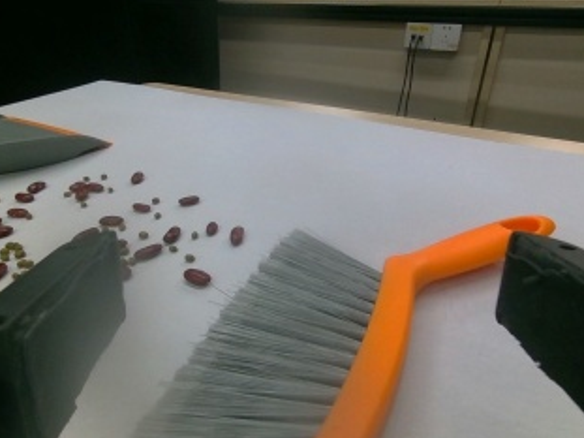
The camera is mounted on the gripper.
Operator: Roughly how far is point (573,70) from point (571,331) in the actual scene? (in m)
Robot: 1.473 meters
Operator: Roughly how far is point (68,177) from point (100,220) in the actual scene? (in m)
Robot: 0.095 meters
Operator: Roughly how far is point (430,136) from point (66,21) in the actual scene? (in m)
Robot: 0.984 meters
